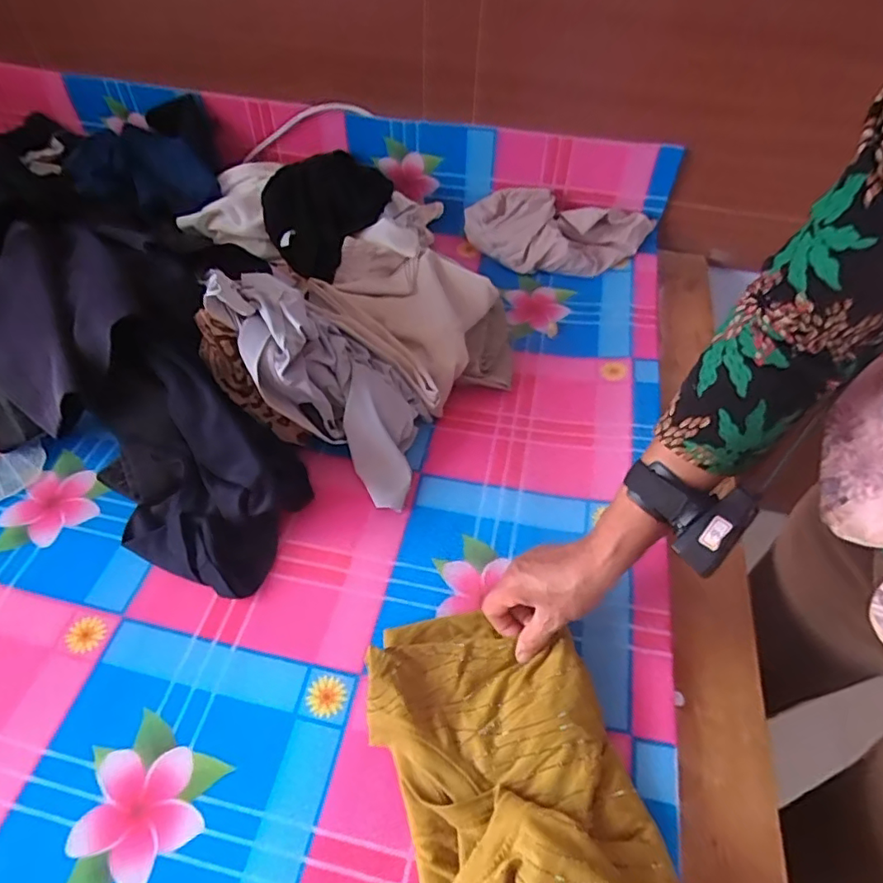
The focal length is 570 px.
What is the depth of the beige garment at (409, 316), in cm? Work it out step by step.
Edges: (356, 235), (508, 387)
Physical size: about 30.9 cm
Size in the image = sqrt((508 - 356)^2 + (387 - 235)^2) = 215 px
Depth = focal length * physical size / size in the image = 570 * 30.9 / 215 = 81.9 cm
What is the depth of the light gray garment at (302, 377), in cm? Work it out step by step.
Edges: (205, 283), (411, 475)
Physical size: about 32.9 cm
Size in the image = sqrt((411 - 205)^2 + (475 - 283)^2) = 282 px
Depth = focal length * physical size / size in the image = 570 * 32.9 / 282 = 66.5 cm
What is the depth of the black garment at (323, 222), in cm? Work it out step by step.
Edges: (373, 166), (294, 272)
Physical size: about 20.6 cm
Size in the image = sqrt((373 - 294)^2 + (272 - 166)^2) = 132 px
Depth = focal length * physical size / size in the image = 570 * 20.6 / 132 = 89.0 cm
